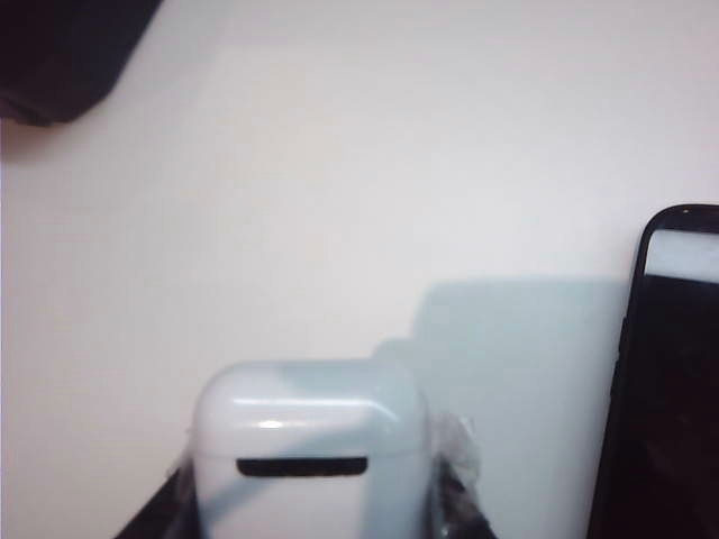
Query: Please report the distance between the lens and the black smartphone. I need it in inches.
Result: 5.7
